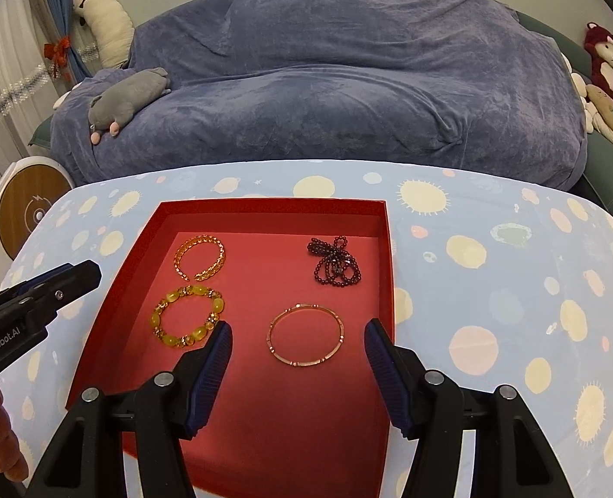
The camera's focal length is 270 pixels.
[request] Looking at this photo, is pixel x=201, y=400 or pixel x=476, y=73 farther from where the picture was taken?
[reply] Pixel x=476, y=73.
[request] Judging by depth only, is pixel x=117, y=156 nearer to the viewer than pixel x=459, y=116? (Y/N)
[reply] N.
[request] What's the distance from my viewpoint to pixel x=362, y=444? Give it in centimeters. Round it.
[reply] About 15 cm.
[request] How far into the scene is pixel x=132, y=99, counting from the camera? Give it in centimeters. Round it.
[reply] About 80 cm.
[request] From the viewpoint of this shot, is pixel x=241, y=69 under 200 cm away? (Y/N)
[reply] Y.
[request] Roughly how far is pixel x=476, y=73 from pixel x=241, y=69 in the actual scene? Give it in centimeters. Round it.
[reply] About 98 cm.
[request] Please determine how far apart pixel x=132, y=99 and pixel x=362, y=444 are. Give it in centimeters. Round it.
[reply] About 124 cm.
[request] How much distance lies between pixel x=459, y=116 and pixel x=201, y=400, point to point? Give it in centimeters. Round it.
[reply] About 85 cm.
